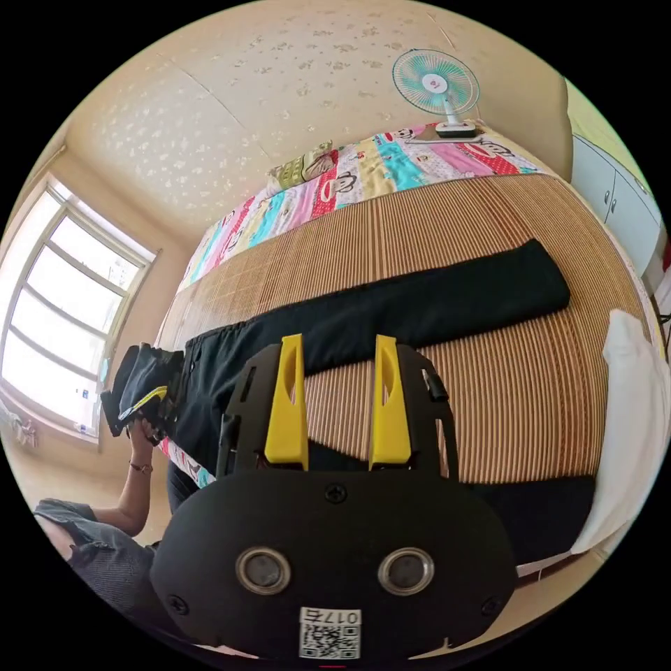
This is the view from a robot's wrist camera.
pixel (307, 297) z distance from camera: 44.2 cm
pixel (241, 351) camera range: 46.4 cm
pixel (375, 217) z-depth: 44.7 cm
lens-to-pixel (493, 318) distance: 23.9 cm
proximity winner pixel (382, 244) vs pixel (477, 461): pixel (477, 461)
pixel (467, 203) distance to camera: 32.8 cm
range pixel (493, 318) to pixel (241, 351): 53.3 cm
